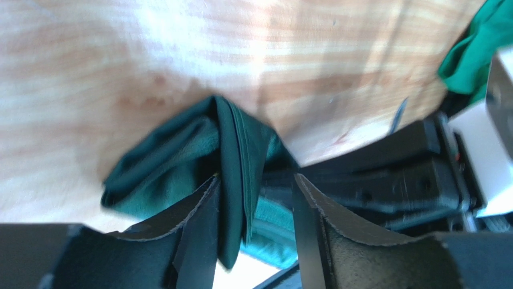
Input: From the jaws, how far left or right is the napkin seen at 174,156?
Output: 0.043 m to the left, approximately.
